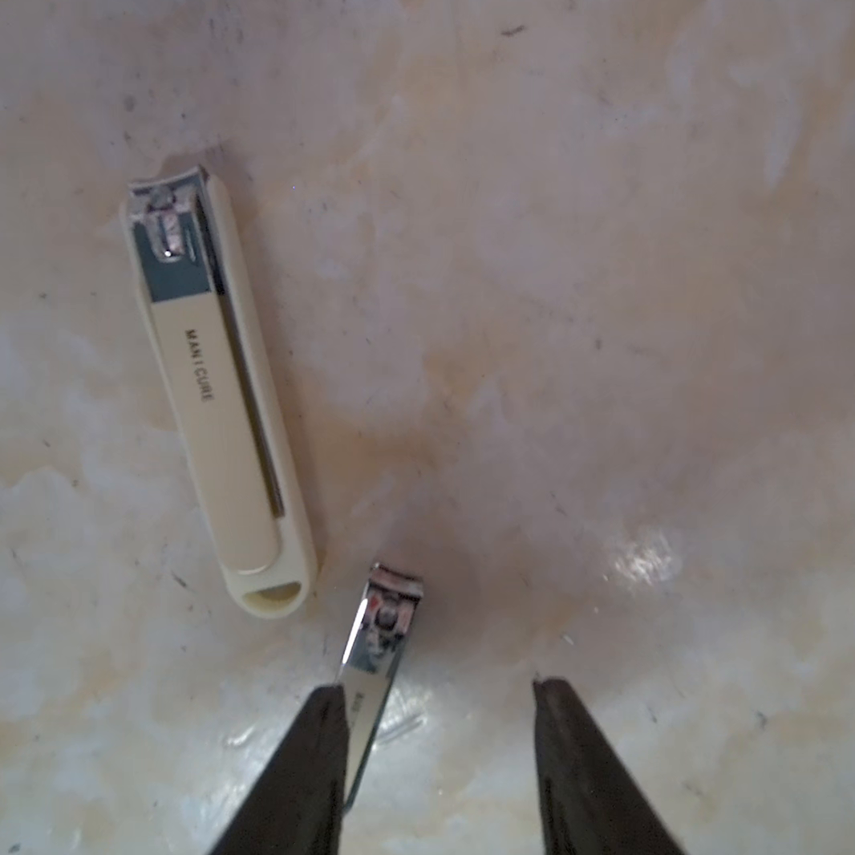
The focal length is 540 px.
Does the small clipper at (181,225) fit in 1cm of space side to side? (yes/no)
No.
